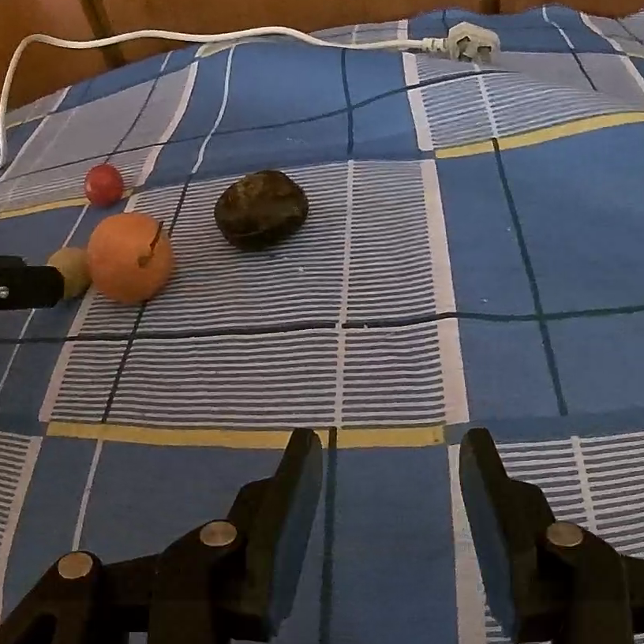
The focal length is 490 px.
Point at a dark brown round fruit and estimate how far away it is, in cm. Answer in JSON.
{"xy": [262, 207], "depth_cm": 20.3}
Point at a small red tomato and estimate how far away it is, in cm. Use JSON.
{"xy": [104, 182], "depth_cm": 24.2}
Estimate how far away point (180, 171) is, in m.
0.260
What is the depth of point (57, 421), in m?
0.164
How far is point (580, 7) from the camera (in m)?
0.369
